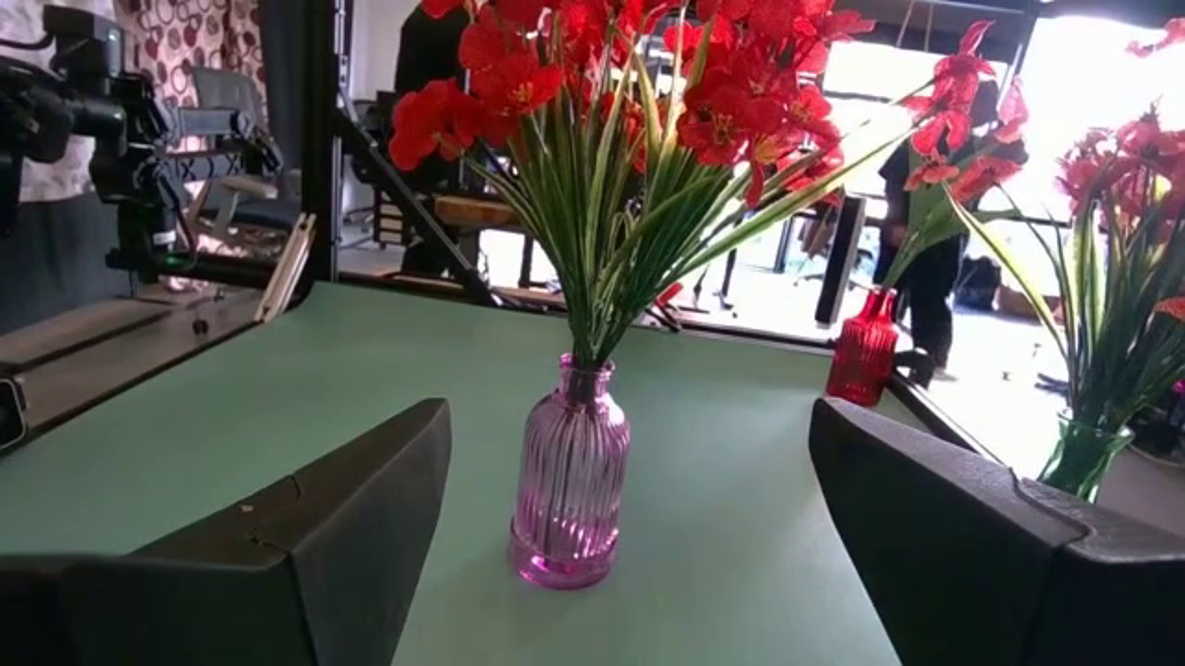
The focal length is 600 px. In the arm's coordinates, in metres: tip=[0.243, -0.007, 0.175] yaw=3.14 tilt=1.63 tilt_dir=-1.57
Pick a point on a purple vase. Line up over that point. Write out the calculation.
Purple vase: pixel (578, 426)
Going straight down, the gripper lands: below the picture
Gap right in the picture ≈ -0.004 m
Gap up in the picture ≈ 0.192 m
Picture right, in the arm's axes = (cos(yaw), sin(yaw)) = (cos(3.14), sin(3.14)) = (-1.000, 0.002)
Picture up, in the arm's axes = (-sin(yaw), cos(yaw)) = (-0.002, -1.000)
Move = gap right × picture right + gap up × picture up = -0.004 × (-1.000, 0.002) + 0.192 × (-0.002, -1.000) = (0.004, -0.192) m
Target = tip + move = (0.243, -0.007) + (0.004, -0.192) = (0.247, -0.199) m
Distance to move = √(0.004² + (-0.192)²) = 0.192 m
Lined up already (within 0.02 m)? 0.192 ≥ 0.02, so no
